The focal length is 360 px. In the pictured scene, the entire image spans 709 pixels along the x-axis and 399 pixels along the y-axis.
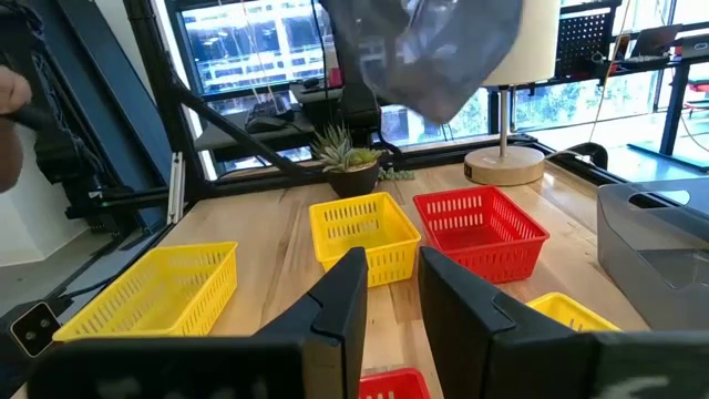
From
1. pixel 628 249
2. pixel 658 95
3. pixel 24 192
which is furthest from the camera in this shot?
pixel 658 95

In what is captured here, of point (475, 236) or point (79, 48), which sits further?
point (79, 48)

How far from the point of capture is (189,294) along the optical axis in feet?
1.45

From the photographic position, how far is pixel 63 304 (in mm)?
425

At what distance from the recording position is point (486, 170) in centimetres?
62.7

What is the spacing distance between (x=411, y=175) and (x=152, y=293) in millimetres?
494

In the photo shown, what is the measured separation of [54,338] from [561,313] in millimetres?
431

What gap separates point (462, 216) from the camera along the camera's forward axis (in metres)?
0.50

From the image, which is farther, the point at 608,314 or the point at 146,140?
the point at 146,140

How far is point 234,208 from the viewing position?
0.69 m

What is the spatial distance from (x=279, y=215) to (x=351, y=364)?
58.2 cm

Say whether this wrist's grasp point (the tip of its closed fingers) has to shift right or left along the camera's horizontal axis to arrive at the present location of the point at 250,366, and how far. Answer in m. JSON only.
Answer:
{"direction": "left", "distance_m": 0.021}

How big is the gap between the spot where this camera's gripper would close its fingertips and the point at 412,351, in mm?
238

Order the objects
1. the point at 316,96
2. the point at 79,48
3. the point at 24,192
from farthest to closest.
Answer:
the point at 24,192 → the point at 79,48 → the point at 316,96

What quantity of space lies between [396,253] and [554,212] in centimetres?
28.2

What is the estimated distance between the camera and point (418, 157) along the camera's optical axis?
792mm

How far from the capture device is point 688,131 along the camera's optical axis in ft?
9.86

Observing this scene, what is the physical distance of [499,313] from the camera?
0.07 metres

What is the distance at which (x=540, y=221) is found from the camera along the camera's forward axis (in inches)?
19.83

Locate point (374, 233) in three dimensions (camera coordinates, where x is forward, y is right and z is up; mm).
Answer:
(525, 24, -47)

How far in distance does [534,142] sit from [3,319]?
0.87 metres

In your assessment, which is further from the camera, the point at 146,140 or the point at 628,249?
the point at 146,140

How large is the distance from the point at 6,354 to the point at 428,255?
1.498ft

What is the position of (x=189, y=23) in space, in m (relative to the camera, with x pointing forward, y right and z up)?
(2.996, -1.418, 1.493)

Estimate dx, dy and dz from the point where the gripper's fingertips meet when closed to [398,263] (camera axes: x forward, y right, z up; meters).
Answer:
(0.289, 0.034, -0.050)

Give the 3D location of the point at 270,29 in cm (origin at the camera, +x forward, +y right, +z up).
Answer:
(298.7, -73.1, 143.6)

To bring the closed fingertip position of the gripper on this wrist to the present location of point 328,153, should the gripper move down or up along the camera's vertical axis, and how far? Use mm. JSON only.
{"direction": "up", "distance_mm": 106}
